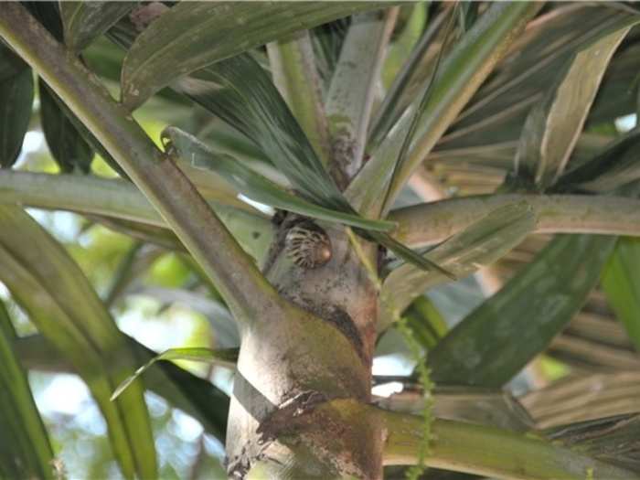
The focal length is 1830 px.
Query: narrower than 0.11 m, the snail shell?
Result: yep
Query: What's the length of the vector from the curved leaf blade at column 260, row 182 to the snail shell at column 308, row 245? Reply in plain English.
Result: Close to 0.18 m.
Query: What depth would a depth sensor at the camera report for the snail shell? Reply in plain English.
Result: Close to 1.92 m.
